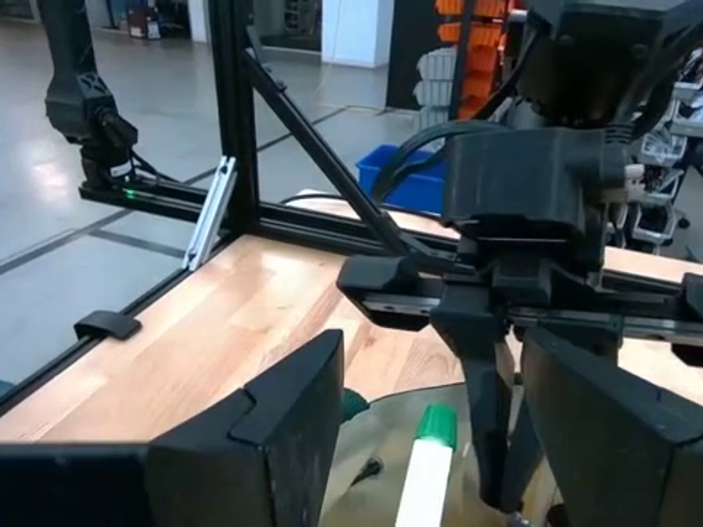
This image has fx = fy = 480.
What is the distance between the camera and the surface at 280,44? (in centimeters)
544 cm
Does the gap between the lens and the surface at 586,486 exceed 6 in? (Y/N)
N
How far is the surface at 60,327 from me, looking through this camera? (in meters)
1.77 m
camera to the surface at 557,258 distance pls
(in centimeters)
19 cm
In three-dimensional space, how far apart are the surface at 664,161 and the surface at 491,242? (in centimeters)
196 cm
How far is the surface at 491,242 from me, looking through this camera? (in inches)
7 in
